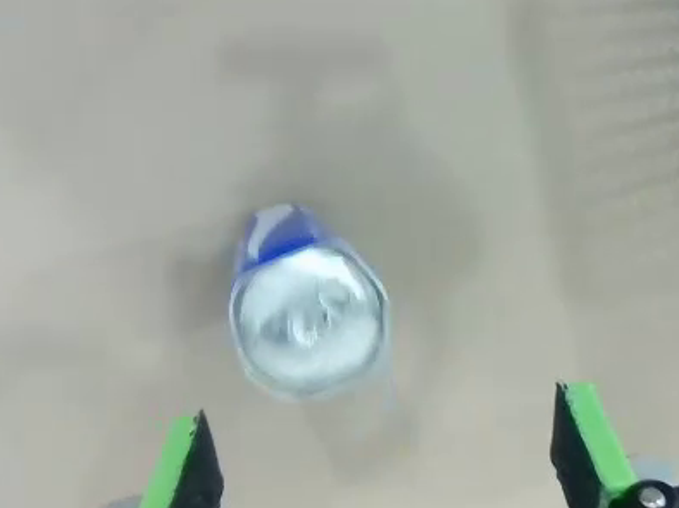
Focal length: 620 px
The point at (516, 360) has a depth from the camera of 35 cm.
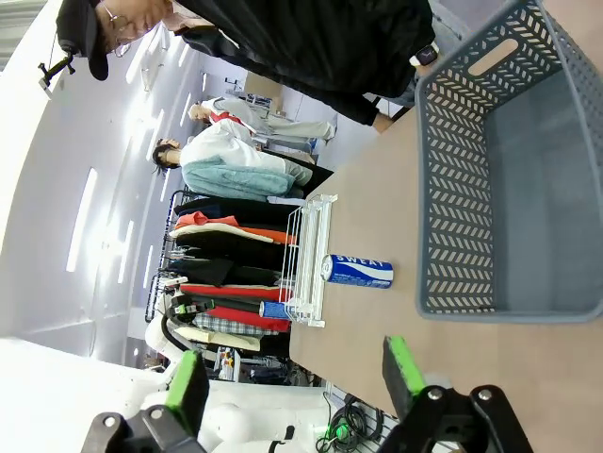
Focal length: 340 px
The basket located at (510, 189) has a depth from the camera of 45 cm.
